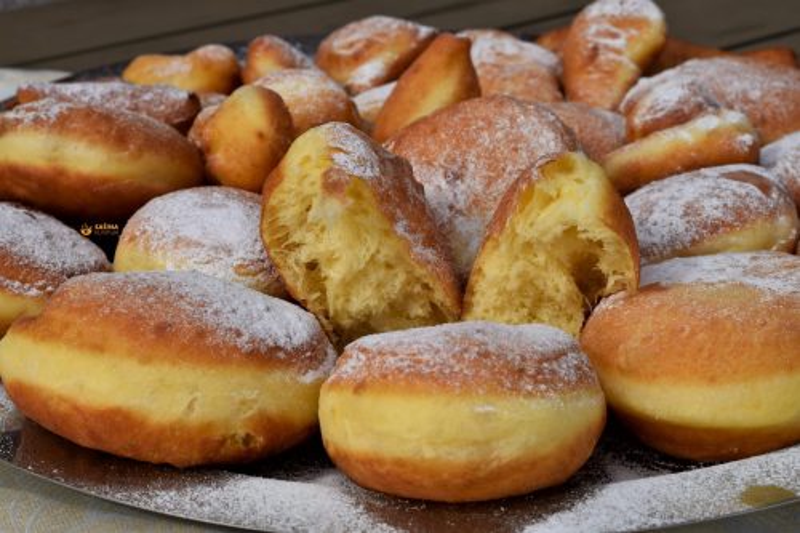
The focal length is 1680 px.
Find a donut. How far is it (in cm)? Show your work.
Position in the image: (461, 412)
Endpoints: (320, 418), (602, 405)
Size in pixels = √((602 - 320)² + (418 - 405)²) = 282 px
Physical size ≈ 8.8 cm
Depth = focal length · physical size / size in pixels = 1680 · 8.8 / 282 = 52.4 cm
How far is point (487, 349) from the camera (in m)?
0.533
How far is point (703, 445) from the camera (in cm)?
55.8
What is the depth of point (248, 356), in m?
0.551
